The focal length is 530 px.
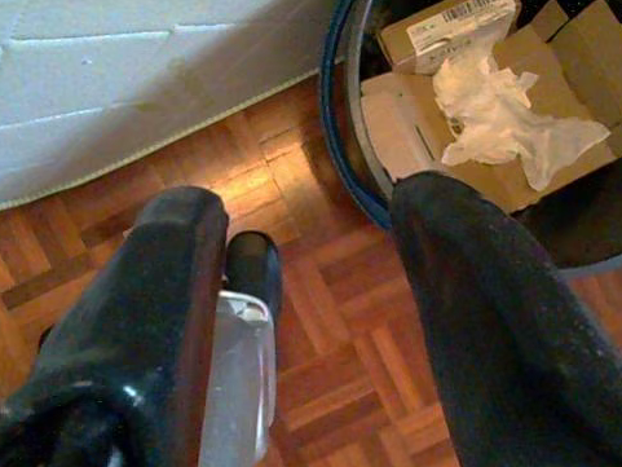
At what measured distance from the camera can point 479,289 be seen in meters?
0.065

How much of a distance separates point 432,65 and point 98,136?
0.308m

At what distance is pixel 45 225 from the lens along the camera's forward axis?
0.613 metres

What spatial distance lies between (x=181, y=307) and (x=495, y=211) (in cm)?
4.7

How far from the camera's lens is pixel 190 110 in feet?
1.782

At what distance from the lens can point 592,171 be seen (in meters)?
0.456

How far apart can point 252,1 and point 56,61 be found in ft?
0.432

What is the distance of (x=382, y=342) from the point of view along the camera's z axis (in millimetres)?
645

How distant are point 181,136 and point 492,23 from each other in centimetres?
36.0

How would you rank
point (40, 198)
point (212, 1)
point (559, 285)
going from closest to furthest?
point (559, 285)
point (212, 1)
point (40, 198)

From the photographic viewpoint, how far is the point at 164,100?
1.474ft

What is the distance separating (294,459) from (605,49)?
0.555 metres

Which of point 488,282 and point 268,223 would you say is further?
point 268,223

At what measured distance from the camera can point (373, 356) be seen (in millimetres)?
645

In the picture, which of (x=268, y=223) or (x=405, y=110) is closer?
(x=405, y=110)

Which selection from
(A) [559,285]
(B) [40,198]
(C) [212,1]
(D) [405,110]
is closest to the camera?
(A) [559,285]

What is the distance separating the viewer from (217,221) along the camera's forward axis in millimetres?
90

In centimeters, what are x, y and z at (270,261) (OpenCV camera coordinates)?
(-4.6, 3.2, 58.9)

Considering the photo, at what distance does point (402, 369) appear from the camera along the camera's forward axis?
0.646 m

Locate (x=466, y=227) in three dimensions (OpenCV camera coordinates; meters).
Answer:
(0.022, -0.001, 0.072)

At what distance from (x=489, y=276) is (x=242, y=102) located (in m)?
0.574

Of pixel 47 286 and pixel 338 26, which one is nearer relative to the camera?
pixel 338 26

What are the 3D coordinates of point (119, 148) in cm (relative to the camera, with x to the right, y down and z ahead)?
(-20.6, -9.1, 55.2)
